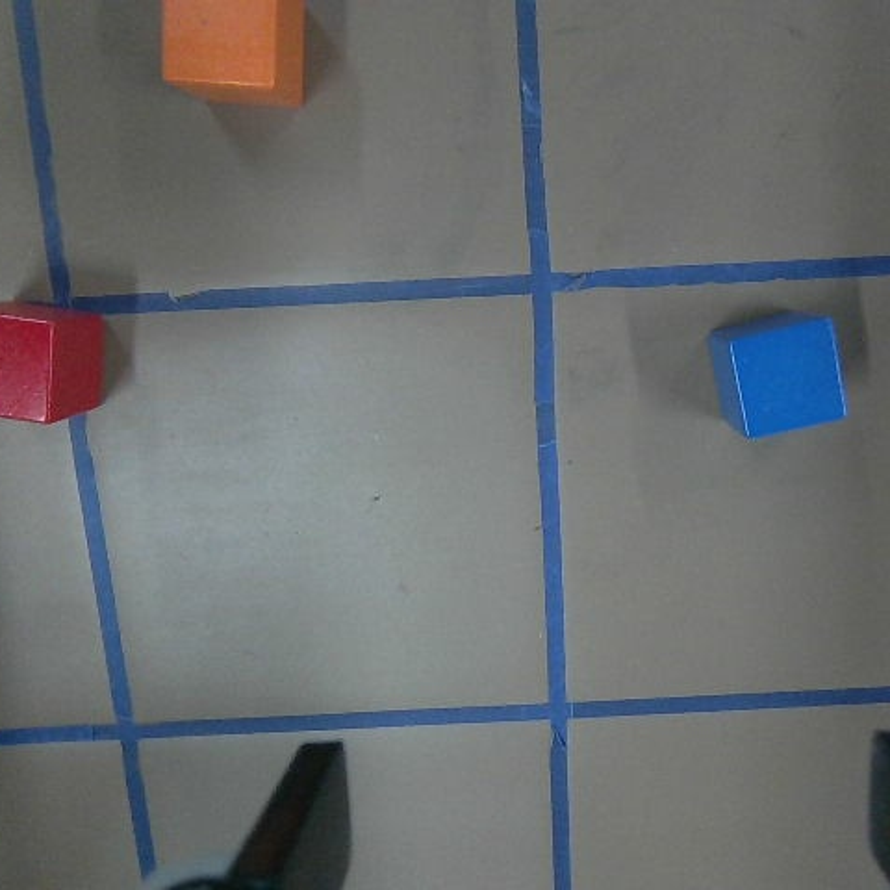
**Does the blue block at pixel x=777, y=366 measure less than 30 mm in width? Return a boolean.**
false

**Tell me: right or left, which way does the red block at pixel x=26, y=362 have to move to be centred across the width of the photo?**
right

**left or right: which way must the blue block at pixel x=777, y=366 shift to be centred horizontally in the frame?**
left

